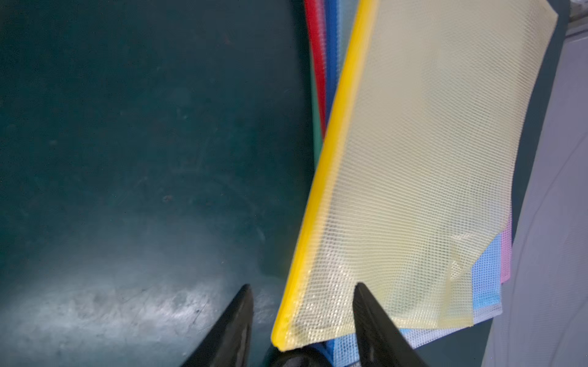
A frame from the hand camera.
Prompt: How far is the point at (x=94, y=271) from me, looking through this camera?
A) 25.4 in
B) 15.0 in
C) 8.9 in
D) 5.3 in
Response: D

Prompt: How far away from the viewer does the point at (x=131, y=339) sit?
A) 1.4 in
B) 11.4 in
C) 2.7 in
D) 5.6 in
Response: D

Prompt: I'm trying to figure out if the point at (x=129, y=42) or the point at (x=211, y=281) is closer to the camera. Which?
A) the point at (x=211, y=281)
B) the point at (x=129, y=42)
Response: B

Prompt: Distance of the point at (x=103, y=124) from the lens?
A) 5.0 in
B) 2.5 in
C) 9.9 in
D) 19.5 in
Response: A

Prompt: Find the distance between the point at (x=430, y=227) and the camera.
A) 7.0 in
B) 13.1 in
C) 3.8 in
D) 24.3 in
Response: A

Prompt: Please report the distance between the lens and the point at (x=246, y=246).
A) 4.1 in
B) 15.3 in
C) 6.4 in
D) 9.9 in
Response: C

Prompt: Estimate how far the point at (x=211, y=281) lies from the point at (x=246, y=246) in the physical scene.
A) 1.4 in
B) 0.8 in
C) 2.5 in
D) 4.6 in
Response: A

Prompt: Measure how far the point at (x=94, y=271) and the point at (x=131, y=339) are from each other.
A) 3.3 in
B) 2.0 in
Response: B

